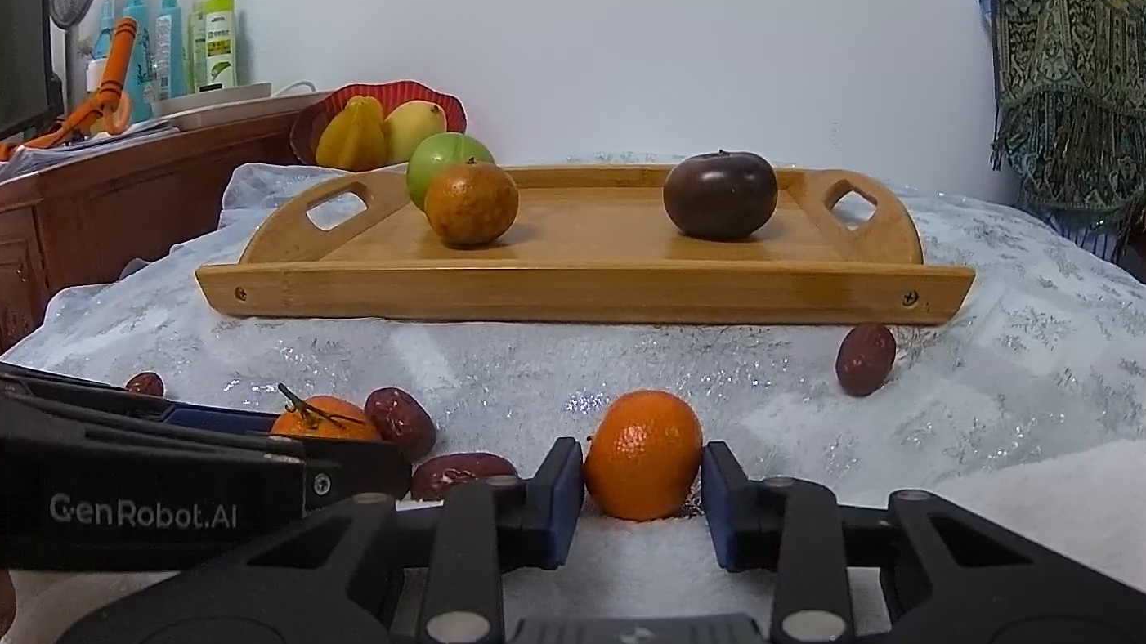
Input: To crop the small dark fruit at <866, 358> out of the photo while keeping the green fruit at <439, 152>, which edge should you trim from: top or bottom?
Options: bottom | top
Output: bottom
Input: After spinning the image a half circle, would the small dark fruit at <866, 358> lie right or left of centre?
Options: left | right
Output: left
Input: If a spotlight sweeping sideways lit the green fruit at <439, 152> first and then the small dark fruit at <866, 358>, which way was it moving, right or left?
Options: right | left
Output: right
